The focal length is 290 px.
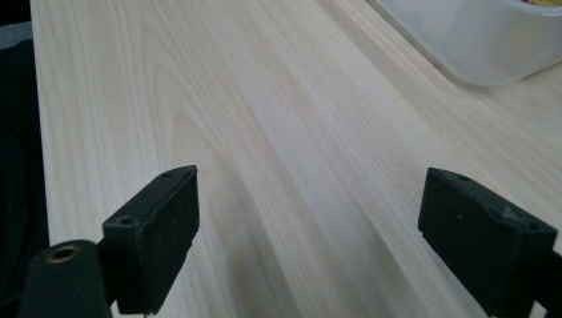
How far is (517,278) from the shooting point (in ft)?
0.196

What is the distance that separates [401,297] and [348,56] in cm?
13.2

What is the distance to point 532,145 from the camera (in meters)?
0.141

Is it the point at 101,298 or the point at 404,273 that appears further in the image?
the point at 404,273

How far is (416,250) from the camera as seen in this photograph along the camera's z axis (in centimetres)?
11.8

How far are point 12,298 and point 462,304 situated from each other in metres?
0.242

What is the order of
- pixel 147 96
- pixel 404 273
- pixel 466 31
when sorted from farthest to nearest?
pixel 147 96, pixel 466 31, pixel 404 273

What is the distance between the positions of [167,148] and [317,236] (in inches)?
3.40

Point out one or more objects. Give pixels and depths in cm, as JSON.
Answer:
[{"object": "tub", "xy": [485, 40], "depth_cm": 13.1}]

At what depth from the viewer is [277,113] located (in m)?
0.156

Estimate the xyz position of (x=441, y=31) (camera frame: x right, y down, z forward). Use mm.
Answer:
(82, -66, 148)

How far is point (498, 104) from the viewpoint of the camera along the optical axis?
0.154m

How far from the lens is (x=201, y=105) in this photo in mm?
160

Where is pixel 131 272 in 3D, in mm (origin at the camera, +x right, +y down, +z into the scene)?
(-32, 24, 62)

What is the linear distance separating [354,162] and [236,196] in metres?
0.058

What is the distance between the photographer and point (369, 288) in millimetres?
112

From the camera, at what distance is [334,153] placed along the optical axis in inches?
5.60

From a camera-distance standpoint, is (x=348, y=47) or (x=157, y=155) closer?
(x=157, y=155)
